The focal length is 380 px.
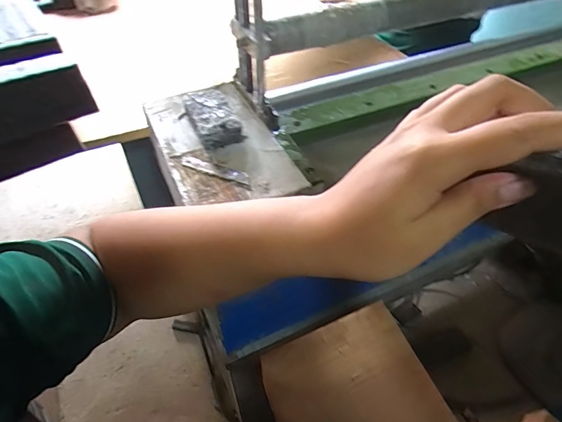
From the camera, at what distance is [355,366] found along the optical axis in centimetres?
102.3

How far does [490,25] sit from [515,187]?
118.8cm

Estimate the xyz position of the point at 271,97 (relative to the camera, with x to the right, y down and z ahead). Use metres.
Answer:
(-0.015, -0.182, 0.615)

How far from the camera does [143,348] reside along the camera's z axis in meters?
1.235

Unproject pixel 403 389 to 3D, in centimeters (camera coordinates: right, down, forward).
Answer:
(31.1, 45.4, 97.4)

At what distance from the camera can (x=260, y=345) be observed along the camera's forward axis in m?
0.669

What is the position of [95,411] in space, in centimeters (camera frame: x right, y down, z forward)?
(-53.1, 57.5, 109.6)

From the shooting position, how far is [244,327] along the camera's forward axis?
66.7cm

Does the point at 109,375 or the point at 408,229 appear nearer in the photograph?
the point at 408,229

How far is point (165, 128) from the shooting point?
563 millimetres

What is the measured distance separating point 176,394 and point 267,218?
1.069 metres

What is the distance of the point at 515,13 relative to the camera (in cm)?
110.1

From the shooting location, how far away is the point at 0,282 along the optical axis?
9.95 inches

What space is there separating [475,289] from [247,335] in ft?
3.357

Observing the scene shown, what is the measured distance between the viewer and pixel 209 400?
1124 millimetres

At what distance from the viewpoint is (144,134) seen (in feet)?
2.284

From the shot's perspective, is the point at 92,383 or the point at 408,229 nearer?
the point at 408,229

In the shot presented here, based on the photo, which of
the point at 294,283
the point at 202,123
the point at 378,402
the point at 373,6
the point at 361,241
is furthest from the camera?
the point at 378,402

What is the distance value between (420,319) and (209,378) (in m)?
0.713

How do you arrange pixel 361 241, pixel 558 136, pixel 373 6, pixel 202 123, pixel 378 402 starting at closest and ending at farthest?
pixel 558 136 → pixel 361 241 → pixel 202 123 → pixel 373 6 → pixel 378 402

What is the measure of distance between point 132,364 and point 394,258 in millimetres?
1210

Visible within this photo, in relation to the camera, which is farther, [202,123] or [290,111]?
[290,111]

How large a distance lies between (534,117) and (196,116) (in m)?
0.420
